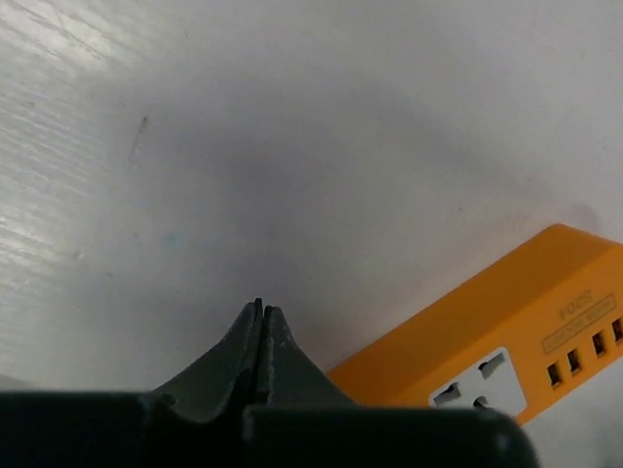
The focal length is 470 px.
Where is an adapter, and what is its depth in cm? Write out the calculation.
Location: (550, 315)
Edge pixels: (463, 284), (544, 408)
Size in pixels = √((544 − 463)² + (408 − 284)²) = 148 px
Real size ≈ 5.5 cm
Depth = focal length × real size ÷ size in pixels = 470 × 5.5 ÷ 148 = 17.5 cm
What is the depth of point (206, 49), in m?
0.136
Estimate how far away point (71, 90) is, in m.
0.131
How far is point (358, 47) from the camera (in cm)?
14.8
